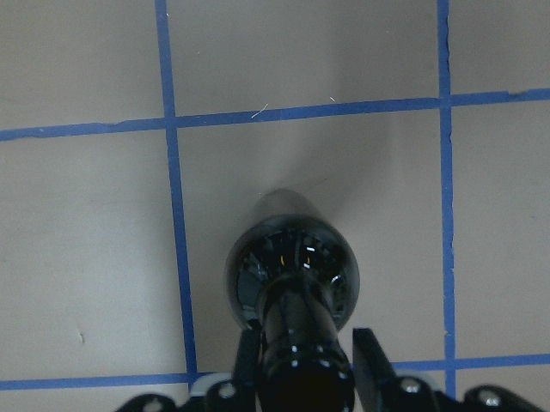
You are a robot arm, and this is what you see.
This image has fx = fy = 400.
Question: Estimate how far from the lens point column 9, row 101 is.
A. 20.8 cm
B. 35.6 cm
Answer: B. 35.6 cm

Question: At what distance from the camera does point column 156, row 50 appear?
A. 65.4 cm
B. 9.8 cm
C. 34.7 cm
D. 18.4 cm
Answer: C. 34.7 cm

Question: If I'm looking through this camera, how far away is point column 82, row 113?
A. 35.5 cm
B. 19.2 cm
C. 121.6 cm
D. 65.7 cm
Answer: A. 35.5 cm

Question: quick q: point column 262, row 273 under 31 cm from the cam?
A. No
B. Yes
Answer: B. Yes

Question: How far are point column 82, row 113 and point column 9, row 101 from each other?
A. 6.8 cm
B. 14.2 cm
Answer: A. 6.8 cm

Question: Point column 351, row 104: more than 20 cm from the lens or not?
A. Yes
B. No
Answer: A. Yes

